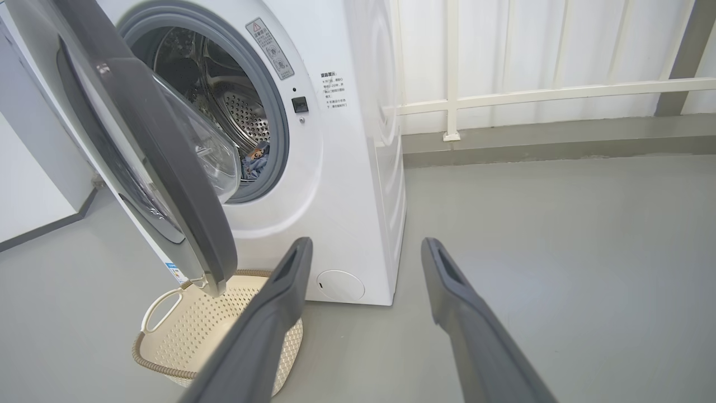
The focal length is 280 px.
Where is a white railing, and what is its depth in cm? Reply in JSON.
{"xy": [504, 94], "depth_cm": 107.4}
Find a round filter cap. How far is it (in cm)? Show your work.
Location: (340, 285)
Opposite edges: (316, 281), (364, 291)
Size in the image = √((364 - 316)² + (291 - 281)²) = 49 px
Actual size ≈ 10.1 cm
Distance from the camera = focal length × actual size / size in the image = 280 × 10.1 / 49 = 57.7 cm
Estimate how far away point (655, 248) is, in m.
0.603
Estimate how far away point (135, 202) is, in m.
0.504
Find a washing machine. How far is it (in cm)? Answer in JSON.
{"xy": [346, 168], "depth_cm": 42.1}
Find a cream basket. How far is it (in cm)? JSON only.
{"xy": [163, 358], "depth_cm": 50.9}
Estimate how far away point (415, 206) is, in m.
0.950
